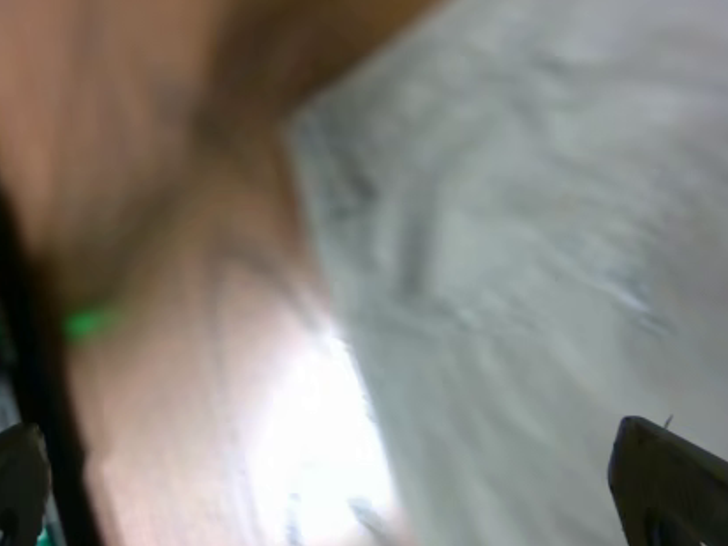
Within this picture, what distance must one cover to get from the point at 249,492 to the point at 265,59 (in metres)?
0.211

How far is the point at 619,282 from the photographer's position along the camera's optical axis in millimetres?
201

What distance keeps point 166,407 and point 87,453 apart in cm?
7.8

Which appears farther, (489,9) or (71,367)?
(71,367)

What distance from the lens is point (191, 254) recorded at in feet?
0.973

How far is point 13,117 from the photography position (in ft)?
1.240

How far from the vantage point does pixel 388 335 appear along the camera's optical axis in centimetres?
24.2

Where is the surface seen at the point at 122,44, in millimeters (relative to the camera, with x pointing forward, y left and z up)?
(324, 142, 135)

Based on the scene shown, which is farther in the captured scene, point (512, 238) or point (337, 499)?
point (337, 499)

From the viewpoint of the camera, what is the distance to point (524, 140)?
8.51 inches

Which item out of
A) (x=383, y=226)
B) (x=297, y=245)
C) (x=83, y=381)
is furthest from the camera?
(x=83, y=381)

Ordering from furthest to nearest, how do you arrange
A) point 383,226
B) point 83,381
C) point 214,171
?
point 83,381, point 214,171, point 383,226

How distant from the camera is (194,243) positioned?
0.295 meters

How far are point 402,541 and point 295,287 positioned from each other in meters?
0.117

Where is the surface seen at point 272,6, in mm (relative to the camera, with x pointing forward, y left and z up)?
(271, 45, 130)

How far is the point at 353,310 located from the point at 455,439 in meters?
0.067

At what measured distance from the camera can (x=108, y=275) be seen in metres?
0.328

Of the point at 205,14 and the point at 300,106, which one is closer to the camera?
the point at 300,106

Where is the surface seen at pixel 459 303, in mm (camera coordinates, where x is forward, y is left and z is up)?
(228, -37, -12)

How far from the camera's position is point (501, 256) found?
22.0cm

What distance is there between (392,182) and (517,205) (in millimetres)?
53

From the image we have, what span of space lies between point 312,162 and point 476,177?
0.253 feet

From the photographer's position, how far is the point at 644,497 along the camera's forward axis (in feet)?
0.284
